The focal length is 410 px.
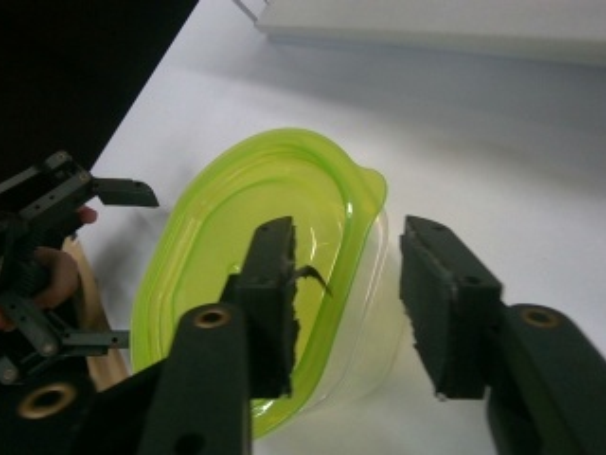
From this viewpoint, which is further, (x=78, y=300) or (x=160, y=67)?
(x=160, y=67)

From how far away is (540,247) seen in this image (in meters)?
0.134

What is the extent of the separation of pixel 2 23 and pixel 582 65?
3.782 ft

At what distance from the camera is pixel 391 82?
0.210 meters

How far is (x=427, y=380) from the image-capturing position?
0.142 m

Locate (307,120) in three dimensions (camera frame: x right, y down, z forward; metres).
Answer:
(0.003, -0.064, 0.245)

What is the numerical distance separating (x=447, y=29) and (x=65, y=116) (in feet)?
3.708

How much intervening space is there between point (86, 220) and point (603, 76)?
292mm

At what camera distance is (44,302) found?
267 millimetres

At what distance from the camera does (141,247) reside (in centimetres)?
31.9

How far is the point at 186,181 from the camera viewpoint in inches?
12.35

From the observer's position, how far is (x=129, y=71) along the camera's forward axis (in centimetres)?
111.2

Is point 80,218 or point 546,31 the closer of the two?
point 546,31

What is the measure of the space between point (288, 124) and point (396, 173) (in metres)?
0.096

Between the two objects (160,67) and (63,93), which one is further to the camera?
(63,93)

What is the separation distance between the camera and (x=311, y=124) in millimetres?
241

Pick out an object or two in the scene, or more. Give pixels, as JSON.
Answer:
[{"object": "container", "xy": [235, 236]}]

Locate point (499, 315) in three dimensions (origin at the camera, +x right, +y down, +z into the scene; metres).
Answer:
(0.034, 0.015, 0.071)
